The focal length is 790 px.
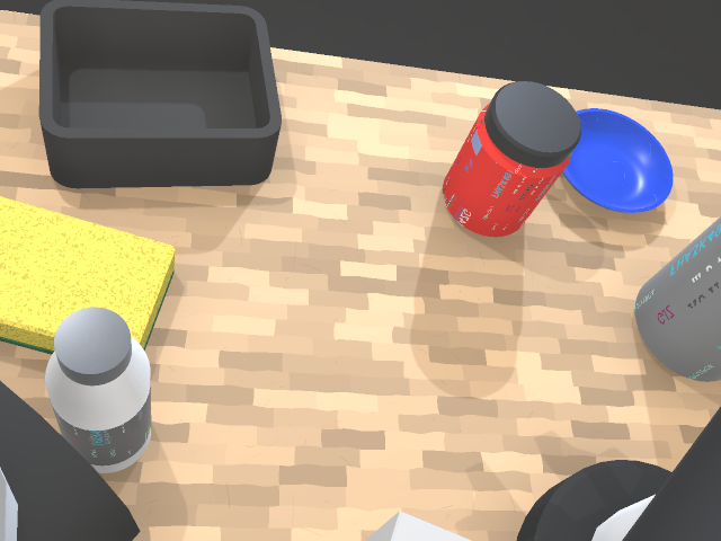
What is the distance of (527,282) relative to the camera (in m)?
0.537

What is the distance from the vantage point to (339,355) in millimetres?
479

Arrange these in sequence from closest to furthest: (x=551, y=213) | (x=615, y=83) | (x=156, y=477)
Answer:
(x=156, y=477), (x=551, y=213), (x=615, y=83)

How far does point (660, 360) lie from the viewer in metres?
0.521

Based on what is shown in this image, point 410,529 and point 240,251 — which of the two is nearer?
point 410,529

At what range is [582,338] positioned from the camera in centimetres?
52.4

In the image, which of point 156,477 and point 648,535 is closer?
point 648,535

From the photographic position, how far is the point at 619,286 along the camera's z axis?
552mm

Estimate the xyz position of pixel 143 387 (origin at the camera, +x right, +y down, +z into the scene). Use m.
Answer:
(-0.097, 0.052, 0.353)

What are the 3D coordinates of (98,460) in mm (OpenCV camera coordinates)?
(-131, 95, 394)

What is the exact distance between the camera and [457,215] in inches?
21.15

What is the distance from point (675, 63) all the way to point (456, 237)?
1.523 metres

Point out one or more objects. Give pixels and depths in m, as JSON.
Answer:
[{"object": "bowl", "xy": [619, 163], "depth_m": 0.605}, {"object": "bin", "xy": [157, 88], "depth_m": 0.543}, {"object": "bottle", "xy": [100, 389], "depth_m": 0.332}, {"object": "jar", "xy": [510, 158], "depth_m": 0.476}]

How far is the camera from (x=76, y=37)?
0.522 meters

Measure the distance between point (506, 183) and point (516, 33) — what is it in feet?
4.529

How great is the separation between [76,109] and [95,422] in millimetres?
256

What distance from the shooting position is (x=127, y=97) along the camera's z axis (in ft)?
1.750

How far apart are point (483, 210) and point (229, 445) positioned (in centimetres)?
22.1
